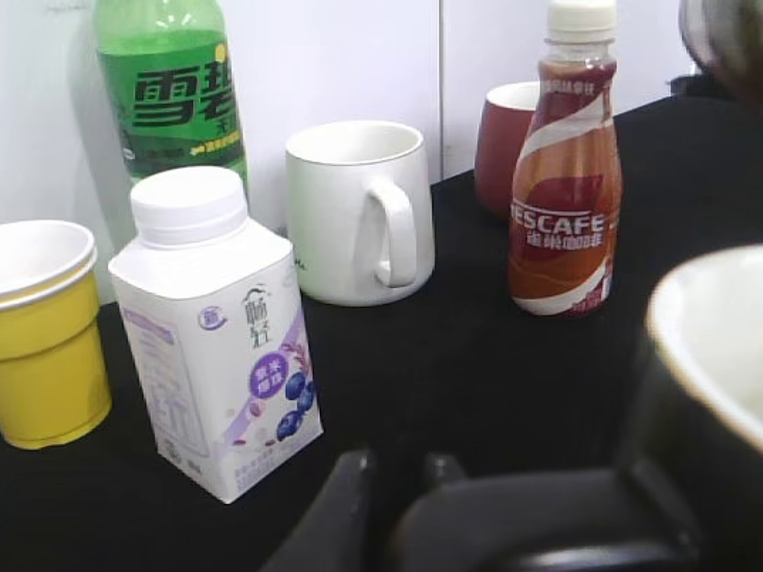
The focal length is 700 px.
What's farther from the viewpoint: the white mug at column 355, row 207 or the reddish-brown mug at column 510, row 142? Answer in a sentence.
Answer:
Out of the white mug at column 355, row 207 and the reddish-brown mug at column 510, row 142, the one further from the camera is the reddish-brown mug.
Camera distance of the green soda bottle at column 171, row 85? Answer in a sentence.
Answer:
The green soda bottle at column 171, row 85 is at a depth of 12.7 in.
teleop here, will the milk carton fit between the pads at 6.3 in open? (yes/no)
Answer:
Yes
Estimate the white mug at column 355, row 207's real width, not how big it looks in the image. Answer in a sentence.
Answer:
The width of the white mug at column 355, row 207 is 3.4 in.
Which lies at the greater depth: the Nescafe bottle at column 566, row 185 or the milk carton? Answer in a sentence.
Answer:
In terms of distance to the camera, between the Nescafe bottle at column 566, row 185 and the milk carton the larger belongs to the Nescafe bottle.
